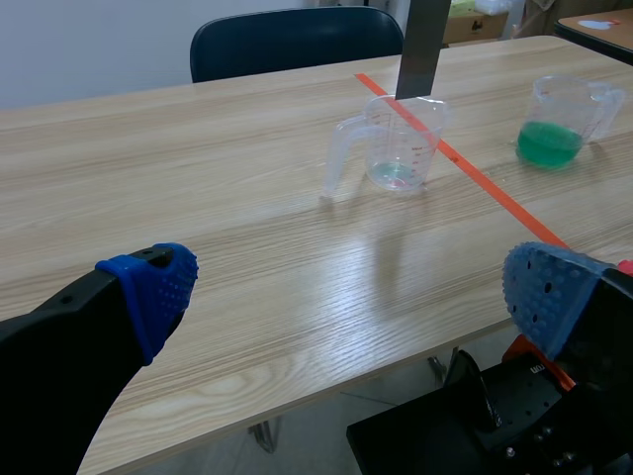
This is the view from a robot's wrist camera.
Input: Point <107, 97> and the dark chair at pixel <297, 35>: which one is nearer to the camera?
Output: point <107, 97>
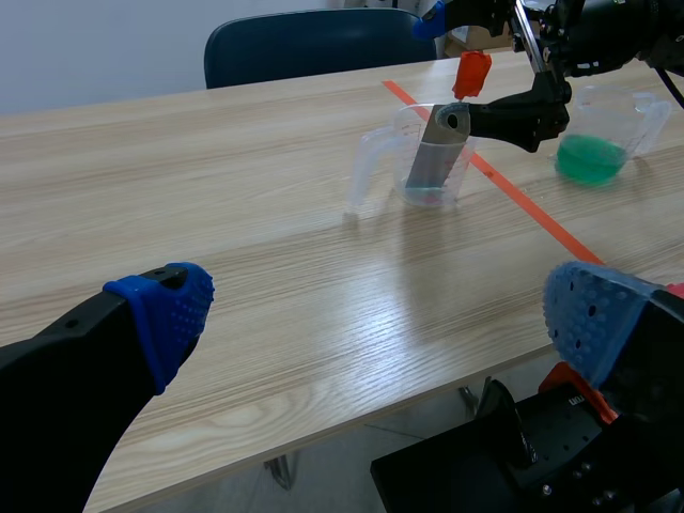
Input: Point <190, 316> and point <545, 455>: which one is nearer to the camera?
Output: point <190, 316>
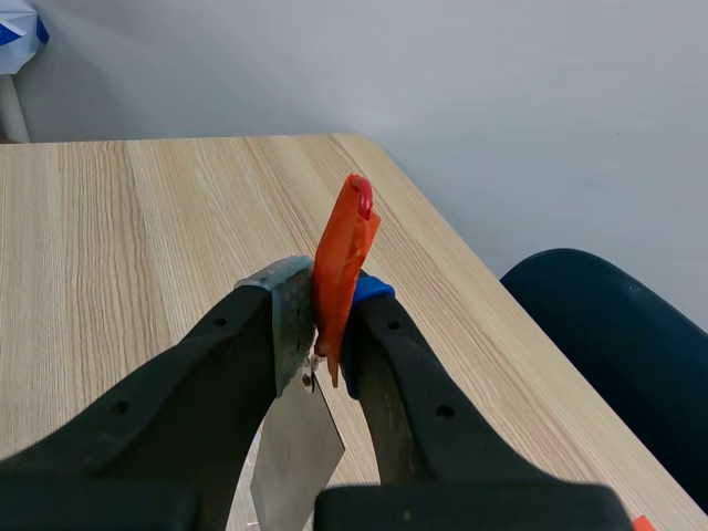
Input: Point <353, 474> and the dark chair at pixel <620, 342>: which one is nearer to the camera?
Output: point <353, 474>
